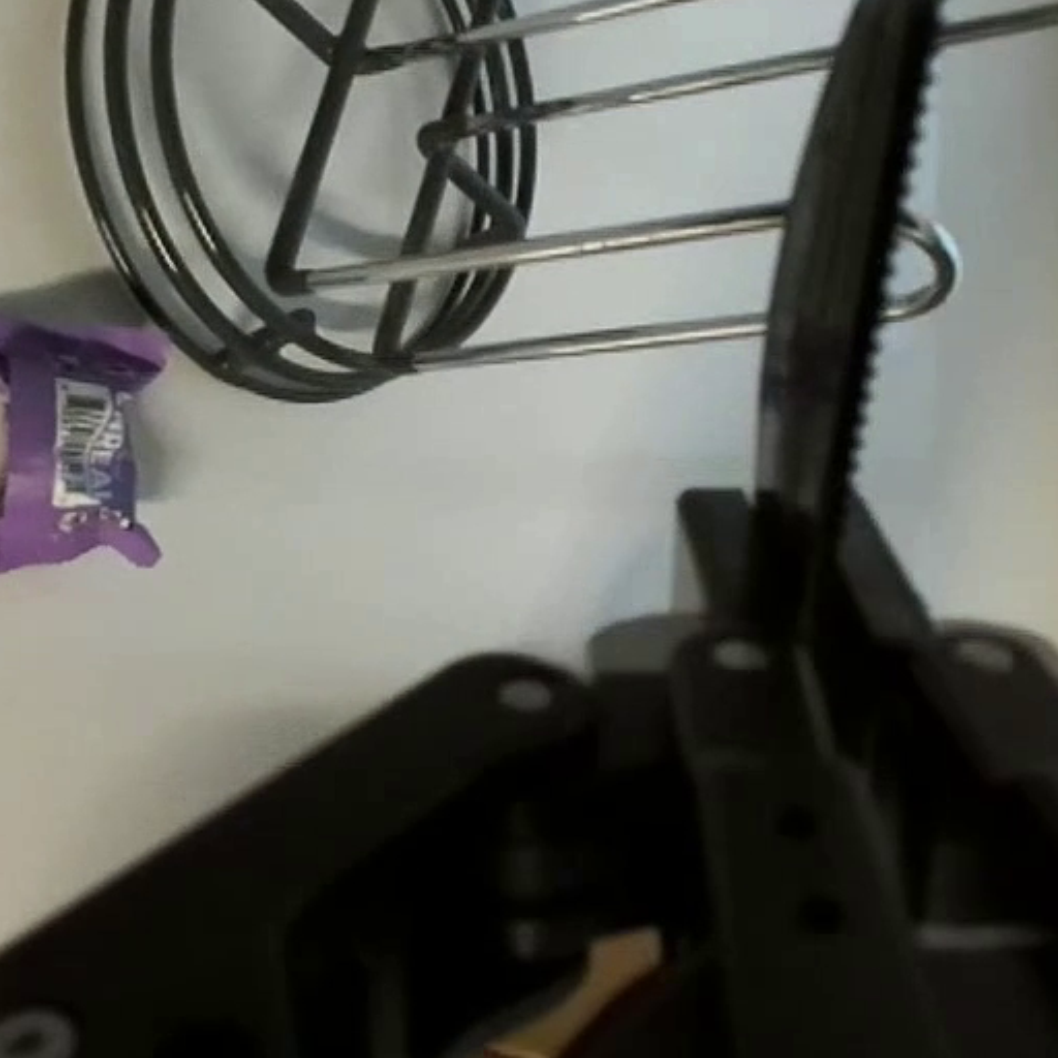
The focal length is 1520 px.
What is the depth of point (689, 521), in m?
0.164
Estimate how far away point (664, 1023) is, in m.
0.088
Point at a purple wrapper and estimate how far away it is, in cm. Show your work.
Pixel: (75, 372)
Endpoints: (67, 331), (67, 561)
Span in the image = 561 − 331 = 230 px
Physical span ≈ 5.7 cm
Distance = focal length × physical span ÷ span in the image = 1520 × 5.7 ÷ 230 = 37.7 cm
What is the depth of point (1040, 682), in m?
0.125
